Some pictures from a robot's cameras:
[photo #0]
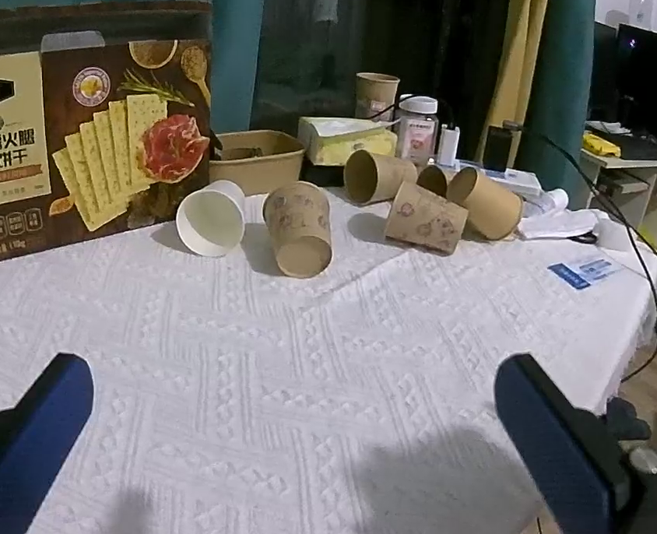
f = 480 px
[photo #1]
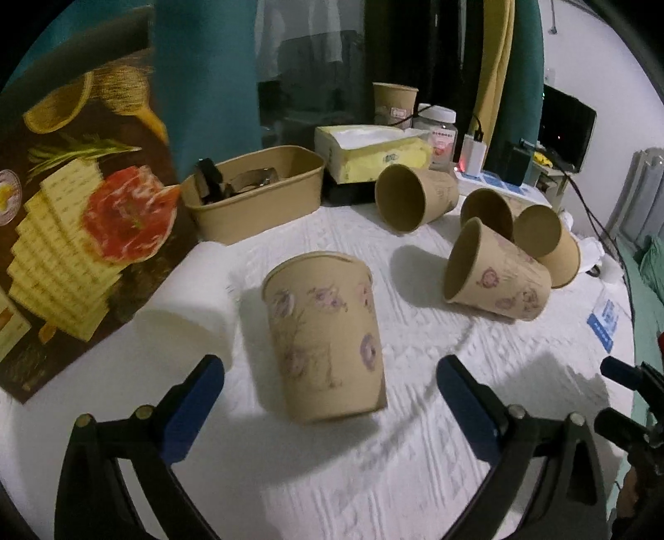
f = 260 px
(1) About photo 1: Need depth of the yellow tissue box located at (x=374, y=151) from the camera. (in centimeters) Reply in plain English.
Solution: 24.6 cm, roughly.
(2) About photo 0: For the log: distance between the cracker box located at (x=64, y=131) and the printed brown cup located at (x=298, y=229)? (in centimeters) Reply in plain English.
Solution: That's roughly 25.7 cm.
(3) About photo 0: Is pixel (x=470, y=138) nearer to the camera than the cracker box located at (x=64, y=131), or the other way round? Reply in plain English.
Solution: The cracker box located at (x=64, y=131).
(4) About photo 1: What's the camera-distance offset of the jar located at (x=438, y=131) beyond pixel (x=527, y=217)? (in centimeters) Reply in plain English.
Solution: That's about 15.2 cm.
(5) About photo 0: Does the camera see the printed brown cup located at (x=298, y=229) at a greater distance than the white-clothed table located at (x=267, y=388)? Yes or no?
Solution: Yes.
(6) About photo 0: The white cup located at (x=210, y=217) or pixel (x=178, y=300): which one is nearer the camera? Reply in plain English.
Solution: Going with pixel (x=178, y=300).
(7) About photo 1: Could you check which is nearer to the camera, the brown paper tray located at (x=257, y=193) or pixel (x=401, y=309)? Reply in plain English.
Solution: It looks like pixel (x=401, y=309) is nearer.
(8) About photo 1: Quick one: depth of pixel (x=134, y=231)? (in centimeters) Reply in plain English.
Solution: 15.6 cm from the camera.
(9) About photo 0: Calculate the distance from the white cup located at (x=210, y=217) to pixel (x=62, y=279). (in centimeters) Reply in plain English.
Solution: My estimate is 16.7 cm.
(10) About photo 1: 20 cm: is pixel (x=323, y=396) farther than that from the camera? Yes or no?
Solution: No.
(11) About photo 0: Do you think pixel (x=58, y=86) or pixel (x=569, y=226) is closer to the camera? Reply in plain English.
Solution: Pixel (x=58, y=86).
